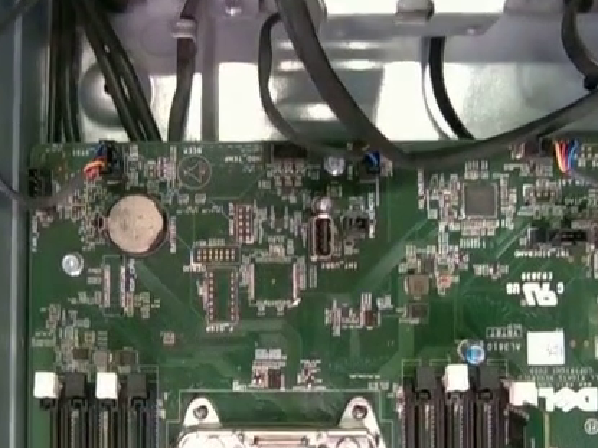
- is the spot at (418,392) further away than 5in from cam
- Yes
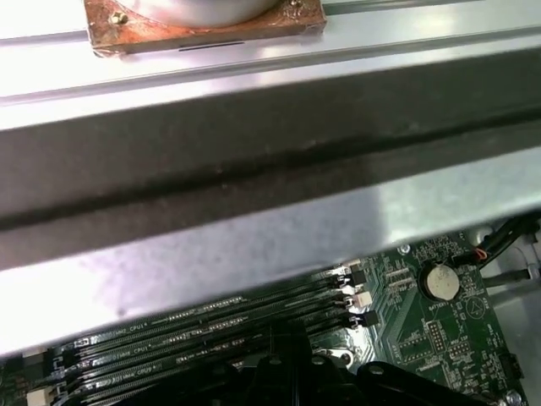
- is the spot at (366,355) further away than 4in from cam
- Yes
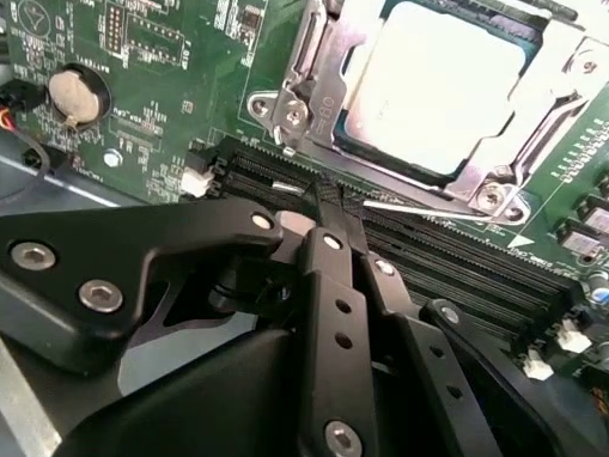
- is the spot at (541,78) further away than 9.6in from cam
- No
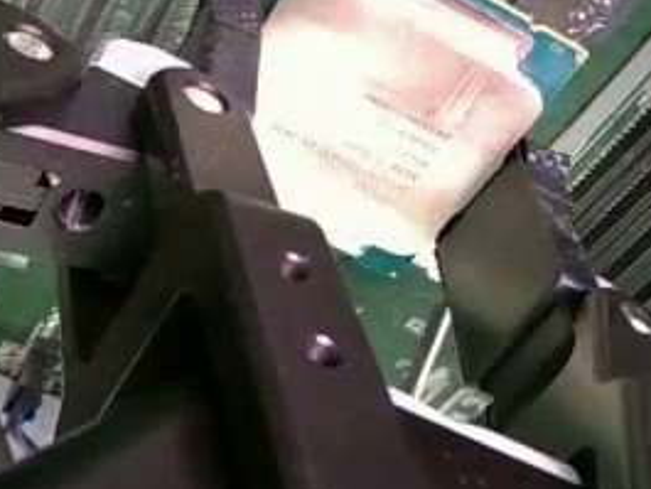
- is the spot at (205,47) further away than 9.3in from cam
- No
